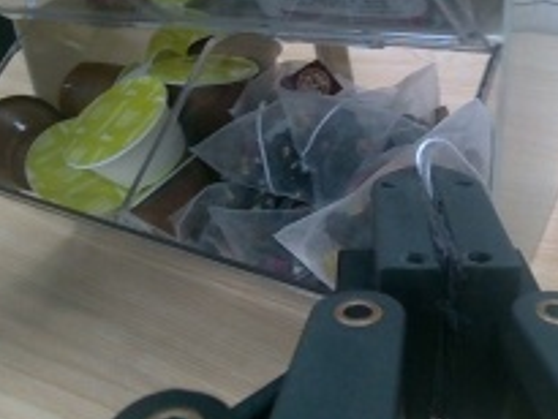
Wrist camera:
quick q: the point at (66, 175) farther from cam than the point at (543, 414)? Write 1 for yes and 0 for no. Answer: 1
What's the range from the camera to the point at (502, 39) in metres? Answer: 0.177
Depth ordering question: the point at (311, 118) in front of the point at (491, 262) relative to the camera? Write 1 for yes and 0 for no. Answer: 0
